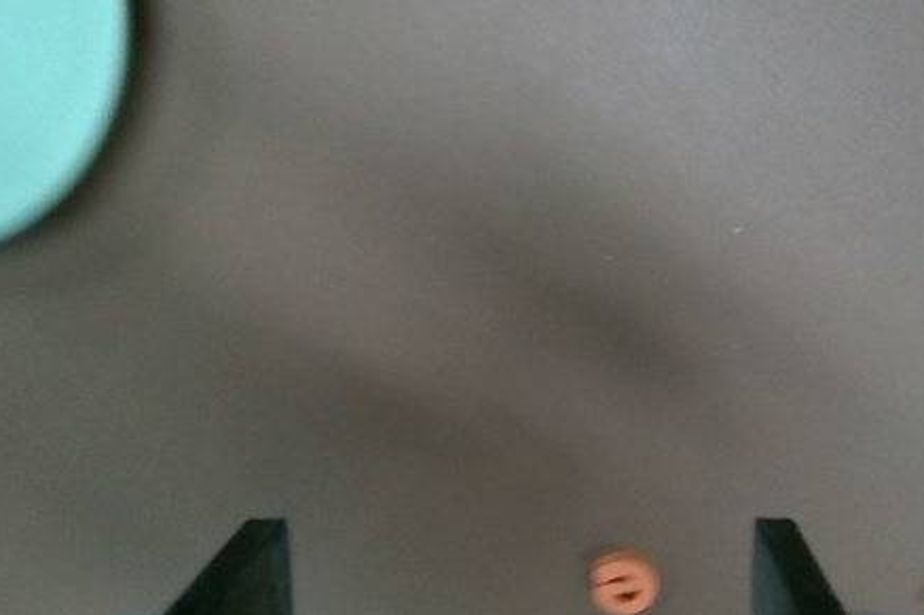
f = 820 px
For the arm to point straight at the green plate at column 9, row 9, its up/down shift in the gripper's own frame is 134 millimeters up.
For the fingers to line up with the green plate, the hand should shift 210 millimeters left.
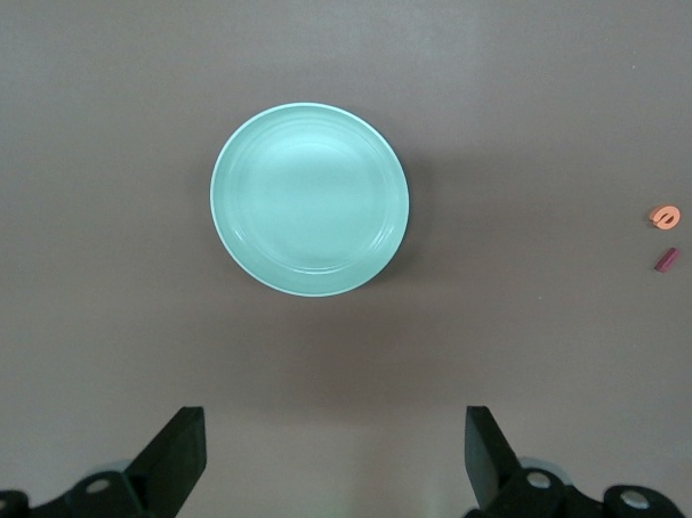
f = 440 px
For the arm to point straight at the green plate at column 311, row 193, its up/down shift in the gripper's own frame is 94 millimeters up.
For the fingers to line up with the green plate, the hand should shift 45 millimeters left.
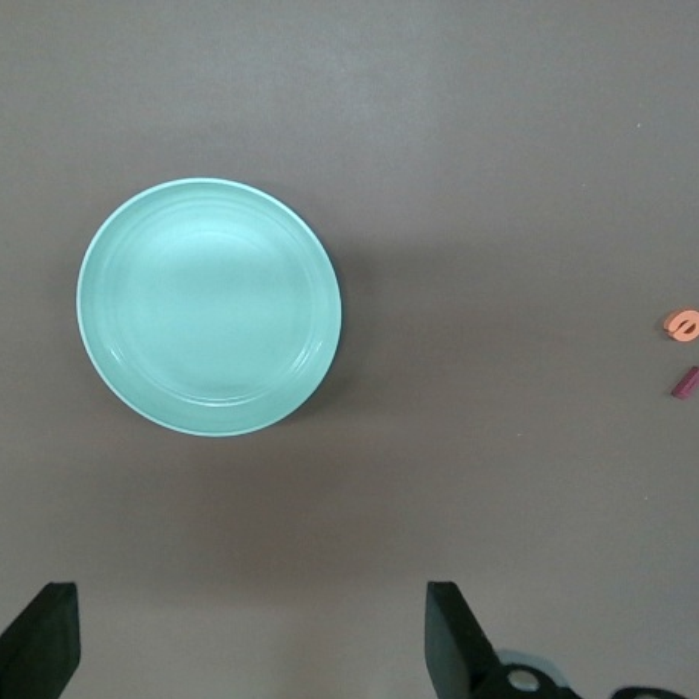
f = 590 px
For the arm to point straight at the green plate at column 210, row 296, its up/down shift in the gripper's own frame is 95 millimeters up.
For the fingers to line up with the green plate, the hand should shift 52 millimeters left.
